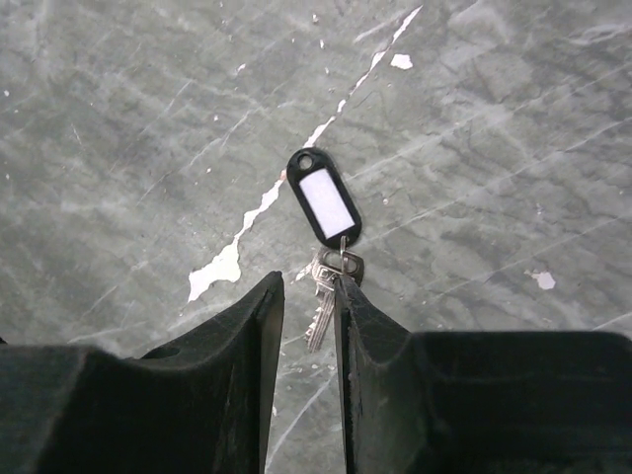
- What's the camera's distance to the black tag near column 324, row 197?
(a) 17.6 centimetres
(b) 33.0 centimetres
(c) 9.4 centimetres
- a
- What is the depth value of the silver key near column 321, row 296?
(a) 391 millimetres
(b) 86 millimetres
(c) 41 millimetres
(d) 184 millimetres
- d
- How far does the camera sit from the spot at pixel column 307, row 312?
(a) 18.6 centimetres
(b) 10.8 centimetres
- a
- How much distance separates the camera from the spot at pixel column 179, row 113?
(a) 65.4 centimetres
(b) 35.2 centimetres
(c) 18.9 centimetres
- c
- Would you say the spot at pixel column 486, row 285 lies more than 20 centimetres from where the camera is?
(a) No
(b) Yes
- a
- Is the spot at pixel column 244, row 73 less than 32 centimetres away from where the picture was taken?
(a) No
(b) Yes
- b
